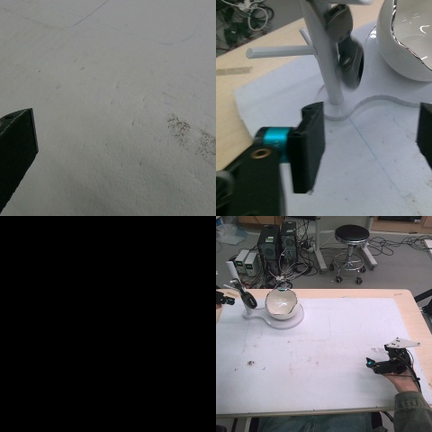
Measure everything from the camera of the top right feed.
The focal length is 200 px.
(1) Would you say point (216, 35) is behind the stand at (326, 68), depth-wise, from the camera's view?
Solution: Yes.
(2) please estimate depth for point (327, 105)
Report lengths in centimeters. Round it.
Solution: 28 cm.
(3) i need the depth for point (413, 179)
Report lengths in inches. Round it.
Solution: 9 in.
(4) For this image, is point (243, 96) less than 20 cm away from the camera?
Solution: No.
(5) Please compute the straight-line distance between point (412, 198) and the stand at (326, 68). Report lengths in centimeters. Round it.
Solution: 19 cm.
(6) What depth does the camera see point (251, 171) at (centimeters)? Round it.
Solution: 6 cm.
